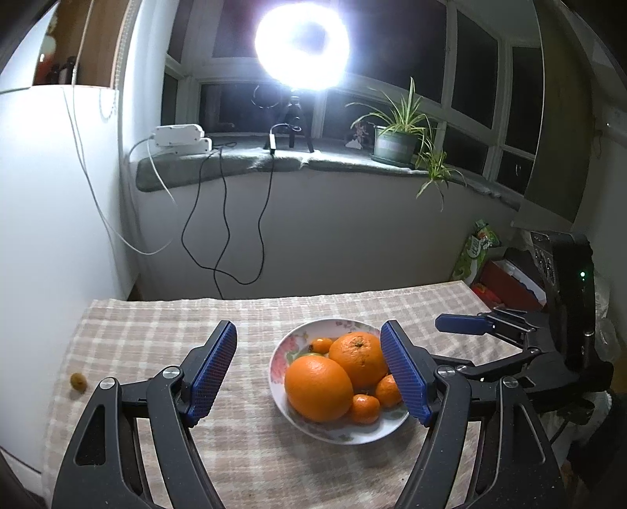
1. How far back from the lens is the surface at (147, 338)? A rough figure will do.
0.28 m
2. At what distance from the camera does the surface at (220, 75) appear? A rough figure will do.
0.91 m
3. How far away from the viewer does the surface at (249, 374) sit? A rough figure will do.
0.27 m
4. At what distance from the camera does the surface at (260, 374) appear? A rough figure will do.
0.27 m
